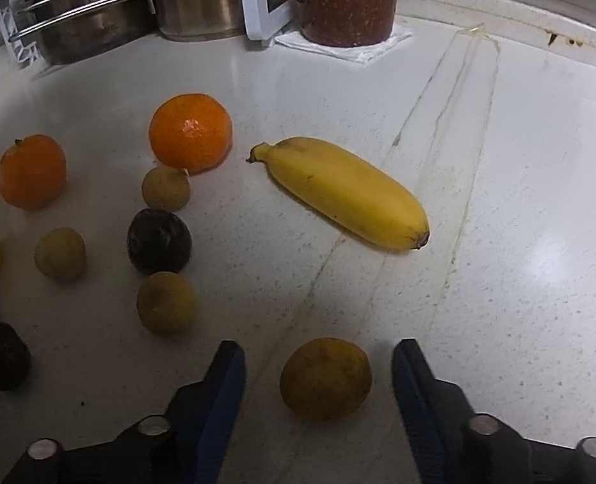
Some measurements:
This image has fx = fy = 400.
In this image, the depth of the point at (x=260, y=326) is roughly 5.7 inches.
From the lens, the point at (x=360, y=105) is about 9.7 inches away.
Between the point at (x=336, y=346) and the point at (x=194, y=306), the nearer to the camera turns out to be the point at (x=336, y=346).
